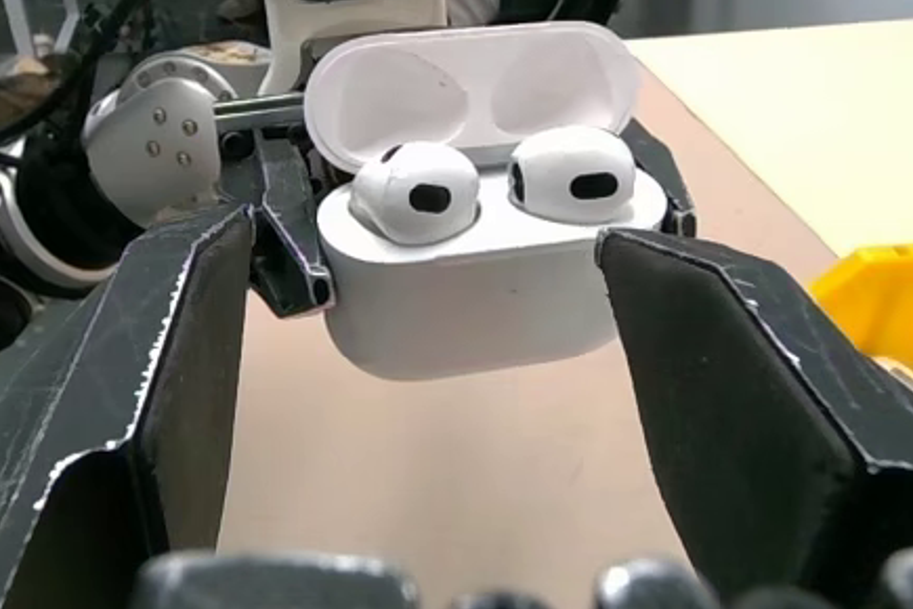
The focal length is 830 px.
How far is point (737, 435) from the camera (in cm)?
7.3
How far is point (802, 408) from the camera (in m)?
0.06
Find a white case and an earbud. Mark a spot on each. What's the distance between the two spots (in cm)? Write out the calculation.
White case: pixel (502, 295), depth ≈ 12.6 cm
Earbud: pixel (414, 198), depth ≈ 11.8 cm
Offset across the image ≈ 2.0 cm
Depth offset = 12.6 − 11.8 = 0.8 cm
Distance = √(offset across the image² + depth offset²) = √(2.0² + 0.8²) = 2.2 cm
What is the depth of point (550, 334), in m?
0.13
